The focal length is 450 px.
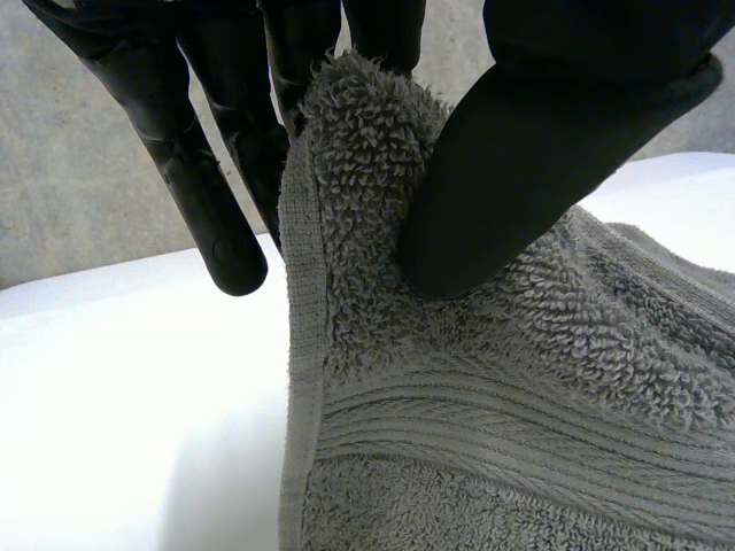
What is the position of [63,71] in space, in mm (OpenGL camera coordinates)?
(-389, 265, -569)

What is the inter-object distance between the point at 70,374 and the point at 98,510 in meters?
0.175

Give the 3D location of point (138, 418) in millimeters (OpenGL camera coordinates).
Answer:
(-151, -91, -293)

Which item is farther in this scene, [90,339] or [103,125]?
[103,125]

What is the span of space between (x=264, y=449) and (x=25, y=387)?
233mm

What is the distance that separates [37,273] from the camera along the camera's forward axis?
637 millimetres

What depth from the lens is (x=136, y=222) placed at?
65.0cm

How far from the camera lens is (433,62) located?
68.9 cm

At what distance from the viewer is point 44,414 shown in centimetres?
31.0

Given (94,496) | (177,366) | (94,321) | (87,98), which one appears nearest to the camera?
(94,496)

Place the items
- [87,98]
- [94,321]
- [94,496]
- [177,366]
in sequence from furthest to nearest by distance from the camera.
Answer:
1. [87,98]
2. [94,321]
3. [177,366]
4. [94,496]

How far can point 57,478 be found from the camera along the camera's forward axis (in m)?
0.249

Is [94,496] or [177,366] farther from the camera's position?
[177,366]

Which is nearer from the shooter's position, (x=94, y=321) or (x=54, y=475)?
(x=54, y=475)

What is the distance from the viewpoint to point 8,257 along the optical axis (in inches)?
24.49

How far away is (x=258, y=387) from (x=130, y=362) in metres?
0.133

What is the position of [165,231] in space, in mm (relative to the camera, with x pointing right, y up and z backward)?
(-300, 71, -666)

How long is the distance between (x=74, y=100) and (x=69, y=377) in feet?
1.350

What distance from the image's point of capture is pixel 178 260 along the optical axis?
0.633 metres

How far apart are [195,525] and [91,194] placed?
0.565 meters

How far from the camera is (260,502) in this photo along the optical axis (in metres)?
0.218

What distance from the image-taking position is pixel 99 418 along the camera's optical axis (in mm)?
298

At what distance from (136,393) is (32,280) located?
1.484 feet
